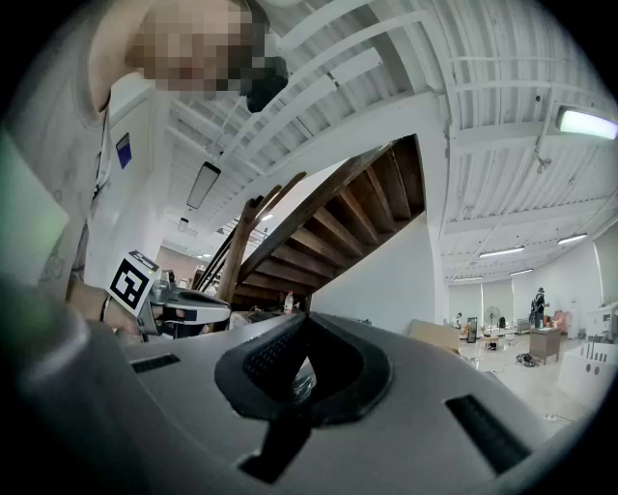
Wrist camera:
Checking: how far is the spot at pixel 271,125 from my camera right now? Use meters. 0.84 meters.
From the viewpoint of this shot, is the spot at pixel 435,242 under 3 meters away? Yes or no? Yes.
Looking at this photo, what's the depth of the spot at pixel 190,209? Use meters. 2.68 meters.
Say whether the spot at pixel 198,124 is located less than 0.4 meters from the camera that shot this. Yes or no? No.
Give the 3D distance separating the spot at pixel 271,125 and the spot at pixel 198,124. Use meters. 0.63 meters.
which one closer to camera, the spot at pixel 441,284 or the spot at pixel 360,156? The spot at pixel 360,156.
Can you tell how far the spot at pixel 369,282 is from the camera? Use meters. 1.83 meters.
